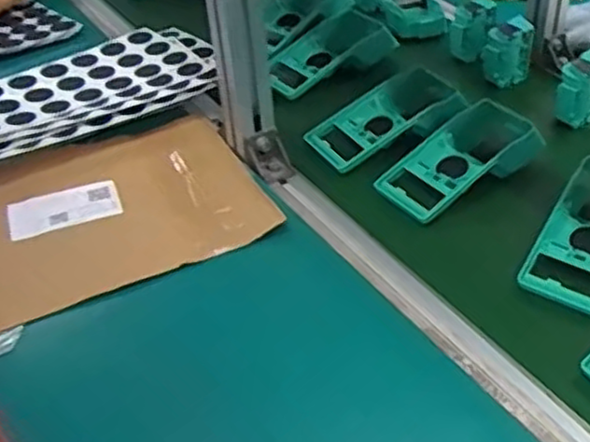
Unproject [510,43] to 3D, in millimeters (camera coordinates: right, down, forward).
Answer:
(275, -229, 912)

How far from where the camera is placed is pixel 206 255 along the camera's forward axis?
706 mm

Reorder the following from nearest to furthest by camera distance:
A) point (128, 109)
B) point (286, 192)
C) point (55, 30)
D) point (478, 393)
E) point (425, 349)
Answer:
1. point (478, 393)
2. point (425, 349)
3. point (286, 192)
4. point (128, 109)
5. point (55, 30)

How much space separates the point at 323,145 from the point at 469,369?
363 millimetres

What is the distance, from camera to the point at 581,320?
63.6 cm

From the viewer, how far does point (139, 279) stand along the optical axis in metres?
0.686

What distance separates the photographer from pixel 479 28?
38.30 inches

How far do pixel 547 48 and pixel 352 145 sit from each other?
0.349 metres

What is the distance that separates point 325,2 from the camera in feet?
3.580

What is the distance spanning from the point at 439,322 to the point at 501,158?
22.2cm

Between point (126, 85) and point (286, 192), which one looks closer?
point (286, 192)

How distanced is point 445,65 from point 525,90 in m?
0.130

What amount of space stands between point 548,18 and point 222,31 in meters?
0.477

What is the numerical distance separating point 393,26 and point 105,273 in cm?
64.1

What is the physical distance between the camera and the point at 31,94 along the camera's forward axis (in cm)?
87.6

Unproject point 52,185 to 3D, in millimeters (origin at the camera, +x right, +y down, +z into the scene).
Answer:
(-248, -37, 812)

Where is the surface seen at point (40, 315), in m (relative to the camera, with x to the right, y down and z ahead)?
(-0.216, 0.083, 0.673)

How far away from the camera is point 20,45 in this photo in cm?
110.1

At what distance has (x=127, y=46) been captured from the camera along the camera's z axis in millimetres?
961

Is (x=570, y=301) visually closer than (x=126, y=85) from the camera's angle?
Yes

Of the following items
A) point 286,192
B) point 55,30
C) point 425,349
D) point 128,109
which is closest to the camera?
point 425,349

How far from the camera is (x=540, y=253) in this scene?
0.652 metres

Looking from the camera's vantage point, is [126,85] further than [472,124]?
Yes
